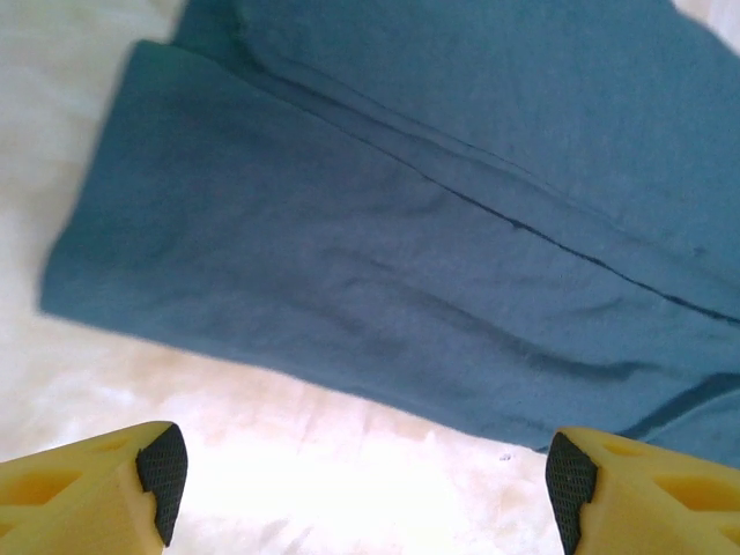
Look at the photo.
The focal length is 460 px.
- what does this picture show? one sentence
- A wrist camera view of a folded or overlapping piece of slate-blue fabric on a pale surface, with two yellow gripper fingers with black pads at the bottom corners.
- Which is nearer in depth, the spot at column 713, row 56 or the spot at column 236, row 39? Format: JSON
- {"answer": "spot at column 236, row 39"}
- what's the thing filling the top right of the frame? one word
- Fabric
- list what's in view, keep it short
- blue fabric, pale surface, two yellow gripper fingers
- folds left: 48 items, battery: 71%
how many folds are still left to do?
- There are 48 items left to fold.
- Give me the range from the camera to the spot at column 258, row 488. Measure in centimetres. Format: JSON
- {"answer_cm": 18.4}
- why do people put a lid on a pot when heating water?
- The lid traps heat and steam, so the water boils faster.
- what depth is the slate-blue shirt near column 405, row 231 at
Measure in centimetres. Format: JSON
- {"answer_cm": 19.3}
